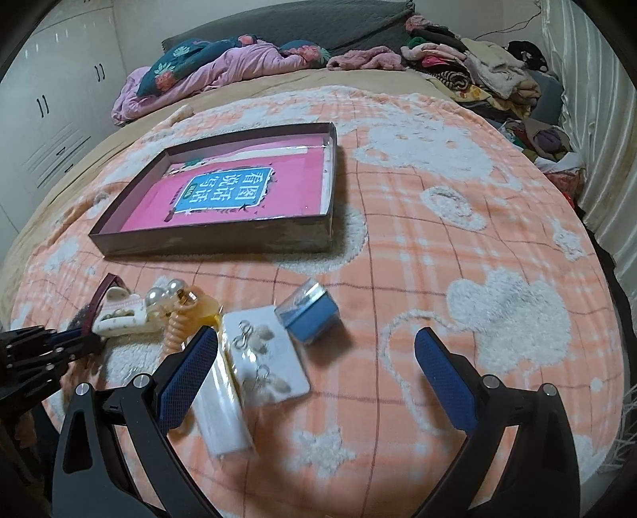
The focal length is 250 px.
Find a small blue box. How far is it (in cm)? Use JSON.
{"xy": [308, 312], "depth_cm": 13.5}
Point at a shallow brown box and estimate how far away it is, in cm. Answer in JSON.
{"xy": [284, 232], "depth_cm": 19.0}
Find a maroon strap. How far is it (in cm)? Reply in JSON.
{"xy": [111, 279], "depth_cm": 17.7}
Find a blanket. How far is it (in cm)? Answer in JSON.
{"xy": [454, 236], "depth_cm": 20.3}
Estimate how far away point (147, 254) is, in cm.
22.0
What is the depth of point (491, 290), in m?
0.164
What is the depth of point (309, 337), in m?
0.133
